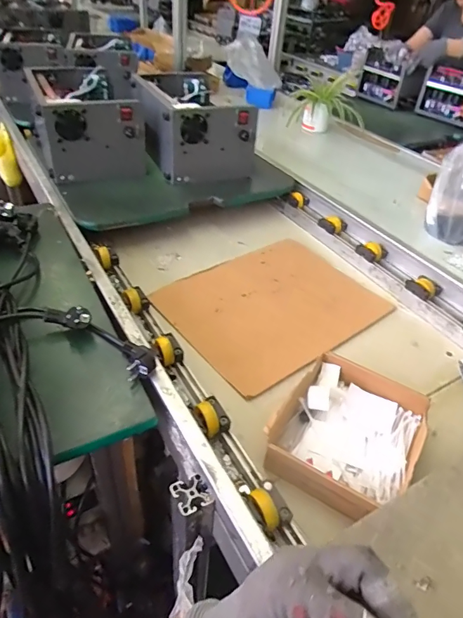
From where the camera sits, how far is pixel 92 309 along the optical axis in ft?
2.282

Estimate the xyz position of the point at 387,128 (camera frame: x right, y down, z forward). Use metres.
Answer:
(0.745, -0.864, 2.033)

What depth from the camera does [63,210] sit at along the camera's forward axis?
3.197ft

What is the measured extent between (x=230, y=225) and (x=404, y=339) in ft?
1.819

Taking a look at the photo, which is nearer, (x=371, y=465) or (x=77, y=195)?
(x=371, y=465)

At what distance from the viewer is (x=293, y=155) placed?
5.464 ft

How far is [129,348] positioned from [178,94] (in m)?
0.995

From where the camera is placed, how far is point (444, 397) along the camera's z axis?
721 mm

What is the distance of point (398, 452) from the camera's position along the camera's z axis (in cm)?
60.9

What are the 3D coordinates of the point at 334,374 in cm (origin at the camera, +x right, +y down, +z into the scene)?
(17.0, 10.9, 70.2)

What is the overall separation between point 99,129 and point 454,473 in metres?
1.014

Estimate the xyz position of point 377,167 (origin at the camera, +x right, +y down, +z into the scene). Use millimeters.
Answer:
(548, -531, 1598)

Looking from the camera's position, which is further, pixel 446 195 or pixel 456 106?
pixel 456 106

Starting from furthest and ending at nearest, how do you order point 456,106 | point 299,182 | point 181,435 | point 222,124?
1. point 456,106
2. point 299,182
3. point 222,124
4. point 181,435

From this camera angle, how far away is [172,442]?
1.923ft

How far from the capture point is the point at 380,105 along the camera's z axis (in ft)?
6.581

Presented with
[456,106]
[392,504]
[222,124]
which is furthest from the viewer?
[456,106]

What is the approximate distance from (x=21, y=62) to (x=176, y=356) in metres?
1.358

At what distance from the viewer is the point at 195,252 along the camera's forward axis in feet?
3.429

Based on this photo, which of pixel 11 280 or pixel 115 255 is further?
pixel 115 255

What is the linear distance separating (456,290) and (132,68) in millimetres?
1317

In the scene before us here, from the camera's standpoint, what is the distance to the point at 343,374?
27.64 inches

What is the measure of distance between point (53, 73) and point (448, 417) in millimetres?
1331
